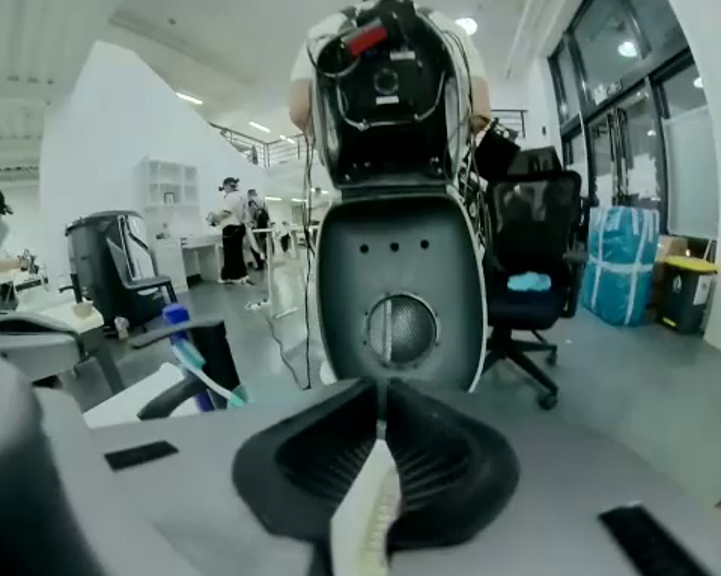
- Could you check which is nearer to the camera, the surface at (223, 84) or the surface at (523, 200)?
- The surface at (523, 200).
- What is the depth value of the surface at (212, 161)?
- 3.13 metres.
- quick check: the surface at (258, 322) or the surface at (509, 71) closer to cam?
- The surface at (258, 322).
